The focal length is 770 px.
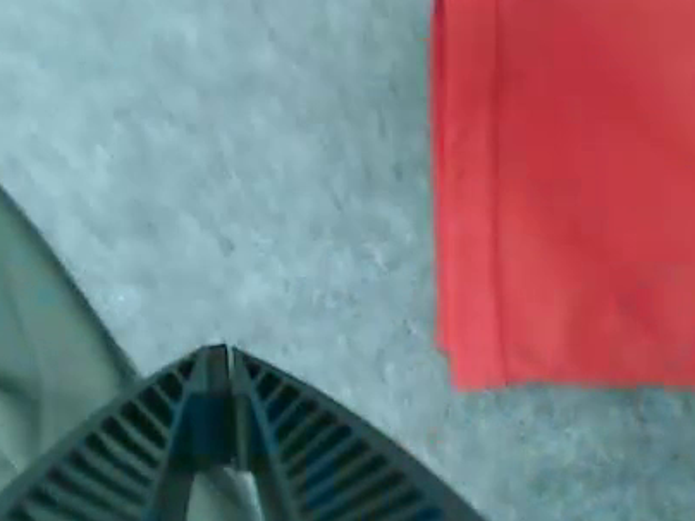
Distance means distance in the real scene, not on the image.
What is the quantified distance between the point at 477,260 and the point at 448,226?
0.052ft

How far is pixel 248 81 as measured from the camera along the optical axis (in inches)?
11.84

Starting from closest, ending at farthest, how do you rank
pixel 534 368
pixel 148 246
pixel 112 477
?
pixel 112 477, pixel 534 368, pixel 148 246

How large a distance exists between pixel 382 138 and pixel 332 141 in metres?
0.019

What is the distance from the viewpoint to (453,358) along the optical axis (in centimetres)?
27.3

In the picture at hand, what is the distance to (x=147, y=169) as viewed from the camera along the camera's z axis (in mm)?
301

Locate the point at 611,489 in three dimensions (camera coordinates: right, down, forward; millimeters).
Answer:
(90, 79, 281)

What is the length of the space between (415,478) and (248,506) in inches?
7.96

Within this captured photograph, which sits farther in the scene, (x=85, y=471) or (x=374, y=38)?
(x=374, y=38)

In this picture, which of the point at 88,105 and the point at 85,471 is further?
the point at 88,105

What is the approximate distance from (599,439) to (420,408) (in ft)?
0.202

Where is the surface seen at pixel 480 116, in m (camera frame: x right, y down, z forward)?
(0.048, -0.052, 0.284)

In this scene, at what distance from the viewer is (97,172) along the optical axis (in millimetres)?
302

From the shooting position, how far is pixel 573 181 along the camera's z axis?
28.0 centimetres

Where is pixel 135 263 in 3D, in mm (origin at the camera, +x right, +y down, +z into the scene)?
(-83, 1, 298)

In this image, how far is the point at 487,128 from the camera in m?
0.283

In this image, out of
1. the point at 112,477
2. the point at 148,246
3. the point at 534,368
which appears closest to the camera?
the point at 112,477

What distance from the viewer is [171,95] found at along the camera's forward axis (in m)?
0.302

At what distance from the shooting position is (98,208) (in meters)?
0.301

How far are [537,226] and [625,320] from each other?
1.70 inches

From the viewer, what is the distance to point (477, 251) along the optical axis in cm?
27.8

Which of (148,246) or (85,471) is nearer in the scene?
(85,471)

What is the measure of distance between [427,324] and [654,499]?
95 mm
